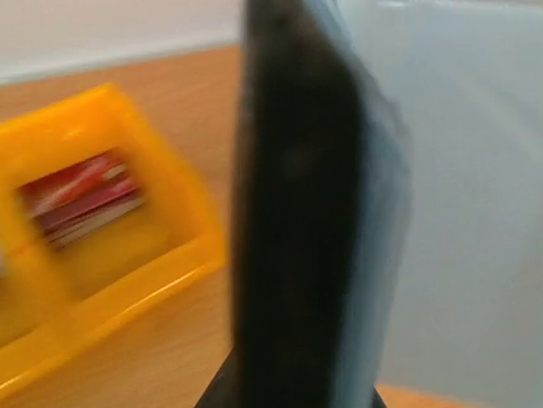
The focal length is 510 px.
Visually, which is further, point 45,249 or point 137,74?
point 137,74

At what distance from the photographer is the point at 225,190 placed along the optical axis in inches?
17.99

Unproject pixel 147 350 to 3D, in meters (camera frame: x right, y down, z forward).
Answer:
(-0.087, 0.103, 0.362)

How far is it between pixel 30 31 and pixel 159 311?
0.349 m

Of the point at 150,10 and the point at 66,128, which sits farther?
the point at 150,10

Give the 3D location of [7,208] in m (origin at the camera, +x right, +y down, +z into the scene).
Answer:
(-0.174, 0.003, 0.337)

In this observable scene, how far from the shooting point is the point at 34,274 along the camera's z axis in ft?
1.020

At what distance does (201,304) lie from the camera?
0.387 meters

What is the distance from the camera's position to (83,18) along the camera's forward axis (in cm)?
54.4

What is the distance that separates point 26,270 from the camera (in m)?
0.310

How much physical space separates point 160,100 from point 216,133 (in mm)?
78

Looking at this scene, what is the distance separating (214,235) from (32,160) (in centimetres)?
16.8

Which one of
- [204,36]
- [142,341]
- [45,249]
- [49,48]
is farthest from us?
[204,36]

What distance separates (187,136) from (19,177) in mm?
155

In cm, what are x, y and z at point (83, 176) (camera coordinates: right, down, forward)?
(-15.7, -2.3, 42.5)

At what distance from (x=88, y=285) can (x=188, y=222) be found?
92mm

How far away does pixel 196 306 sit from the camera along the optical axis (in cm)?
38.5

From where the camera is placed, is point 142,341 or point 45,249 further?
point 45,249

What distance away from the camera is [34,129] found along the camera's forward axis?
39.9 cm

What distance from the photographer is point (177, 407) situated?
0.339 m

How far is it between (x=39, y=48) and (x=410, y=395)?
0.503 meters

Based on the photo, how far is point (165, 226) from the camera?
0.424 meters

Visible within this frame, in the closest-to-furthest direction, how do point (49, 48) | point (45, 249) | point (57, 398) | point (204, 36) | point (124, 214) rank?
point (57, 398) < point (45, 249) < point (124, 214) < point (49, 48) < point (204, 36)
